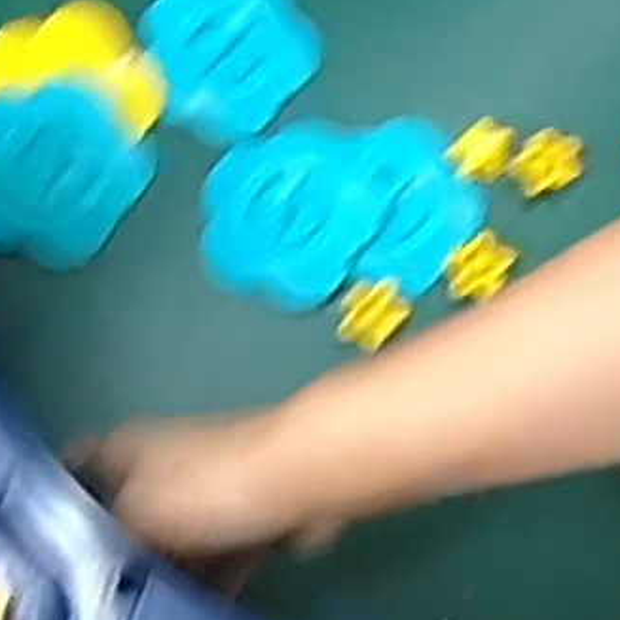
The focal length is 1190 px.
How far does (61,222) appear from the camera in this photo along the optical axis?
1.783 feet

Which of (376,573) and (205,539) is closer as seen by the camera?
(205,539)

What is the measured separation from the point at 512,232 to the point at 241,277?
4.94 inches

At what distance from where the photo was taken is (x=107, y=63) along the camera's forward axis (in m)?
0.545

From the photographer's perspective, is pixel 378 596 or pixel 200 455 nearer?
pixel 200 455

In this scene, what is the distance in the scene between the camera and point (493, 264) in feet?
1.750

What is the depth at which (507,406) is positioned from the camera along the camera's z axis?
1.159ft

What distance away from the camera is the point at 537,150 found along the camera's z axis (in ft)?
1.788

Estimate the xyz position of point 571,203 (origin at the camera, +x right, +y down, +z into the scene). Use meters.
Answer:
(0.120, -0.049, 0.546)

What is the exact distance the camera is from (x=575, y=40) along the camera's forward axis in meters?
0.636

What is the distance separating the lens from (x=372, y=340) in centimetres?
52.6

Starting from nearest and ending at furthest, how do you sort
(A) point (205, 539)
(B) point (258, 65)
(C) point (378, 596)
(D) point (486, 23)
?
1. (A) point (205, 539)
2. (C) point (378, 596)
3. (B) point (258, 65)
4. (D) point (486, 23)

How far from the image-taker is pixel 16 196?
0.537m

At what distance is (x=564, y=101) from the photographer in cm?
65.1

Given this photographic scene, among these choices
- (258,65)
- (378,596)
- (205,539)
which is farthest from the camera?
(258,65)

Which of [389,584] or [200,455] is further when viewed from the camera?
[389,584]

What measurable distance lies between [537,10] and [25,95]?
27.5 centimetres

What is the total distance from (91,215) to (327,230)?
109 millimetres

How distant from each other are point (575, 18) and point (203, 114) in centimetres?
21.4

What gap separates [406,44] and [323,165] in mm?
140

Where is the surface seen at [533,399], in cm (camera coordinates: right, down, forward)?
(6.5, 2.6, 34.8)

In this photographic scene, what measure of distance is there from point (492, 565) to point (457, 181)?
0.172 metres

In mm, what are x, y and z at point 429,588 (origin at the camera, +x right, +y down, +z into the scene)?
(51, 118, 506)
